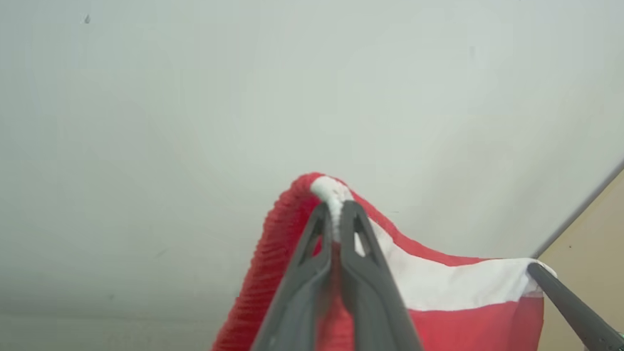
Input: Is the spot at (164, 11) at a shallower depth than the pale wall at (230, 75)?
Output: Yes.
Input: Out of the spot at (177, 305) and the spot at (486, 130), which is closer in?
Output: The spot at (177, 305).
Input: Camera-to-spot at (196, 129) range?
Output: Approximately 0.448 m.
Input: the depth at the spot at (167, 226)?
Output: Approximately 0.493 m.
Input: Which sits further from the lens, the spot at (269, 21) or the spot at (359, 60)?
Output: The spot at (359, 60).
